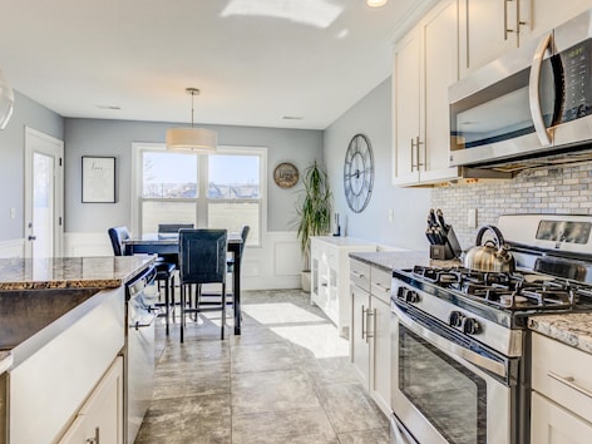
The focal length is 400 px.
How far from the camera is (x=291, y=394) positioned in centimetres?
265

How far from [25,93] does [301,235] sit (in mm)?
3683

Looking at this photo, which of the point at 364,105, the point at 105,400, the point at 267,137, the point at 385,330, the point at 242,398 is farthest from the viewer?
the point at 267,137

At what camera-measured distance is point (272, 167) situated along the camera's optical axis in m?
5.96

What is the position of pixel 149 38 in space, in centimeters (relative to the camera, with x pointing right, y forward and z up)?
(-102, 284, 129)

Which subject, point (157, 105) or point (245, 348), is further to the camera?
point (157, 105)

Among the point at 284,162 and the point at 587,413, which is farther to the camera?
the point at 284,162

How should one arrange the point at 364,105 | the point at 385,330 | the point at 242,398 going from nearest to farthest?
the point at 385,330 → the point at 242,398 → the point at 364,105

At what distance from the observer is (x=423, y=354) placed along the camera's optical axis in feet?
5.62

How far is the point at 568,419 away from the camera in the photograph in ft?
3.27

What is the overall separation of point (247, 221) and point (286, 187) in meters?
0.76

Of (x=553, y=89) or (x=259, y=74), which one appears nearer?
(x=553, y=89)

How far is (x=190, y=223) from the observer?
5617mm

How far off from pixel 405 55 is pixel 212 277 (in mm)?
2490

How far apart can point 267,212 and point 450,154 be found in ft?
13.8

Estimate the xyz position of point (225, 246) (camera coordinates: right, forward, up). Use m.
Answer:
(-0.65, 3.77, -0.22)

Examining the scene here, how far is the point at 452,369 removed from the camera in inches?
58.6

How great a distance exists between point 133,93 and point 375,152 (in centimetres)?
260

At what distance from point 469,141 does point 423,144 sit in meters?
0.49

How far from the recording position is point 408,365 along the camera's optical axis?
187cm

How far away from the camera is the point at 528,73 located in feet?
4.65

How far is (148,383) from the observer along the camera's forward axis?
2.39 m

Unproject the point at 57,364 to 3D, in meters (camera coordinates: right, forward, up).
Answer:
(-0.68, 1.19, -0.40)
